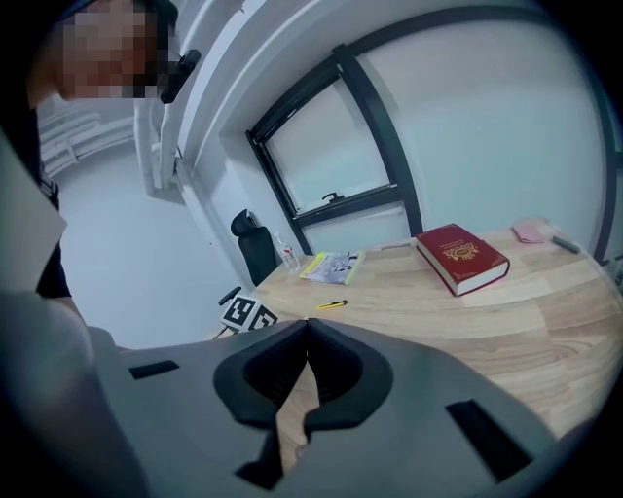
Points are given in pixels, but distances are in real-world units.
measured distance the spot at (309, 245) to the spot at (225, 203): 87.9 cm
the spot at (291, 180) distance from lens: 113.2 cm
the spot at (309, 245) distance to camera: 138.1 cm
camera range to the spot at (373, 188): 84.6 cm
the spot at (225, 203) depth (from camera): 122.4 cm
the spot at (323, 206)/the spot at (184, 206) closer to camera: The spot at (323, 206)
